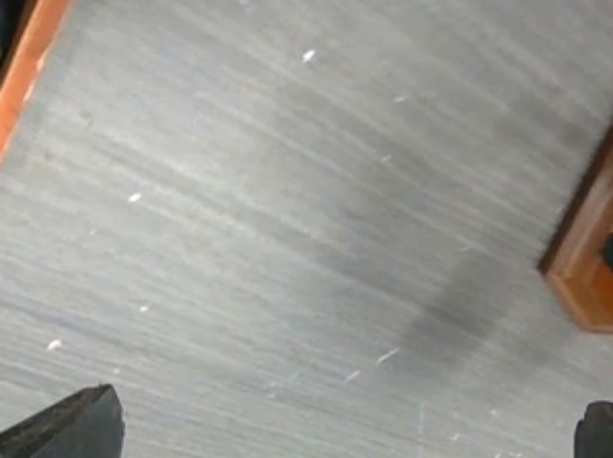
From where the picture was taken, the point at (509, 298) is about 34.5 cm away.
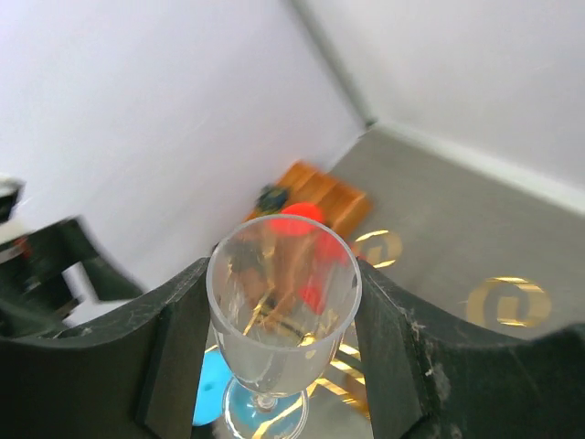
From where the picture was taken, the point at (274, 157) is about 89.3 cm away.
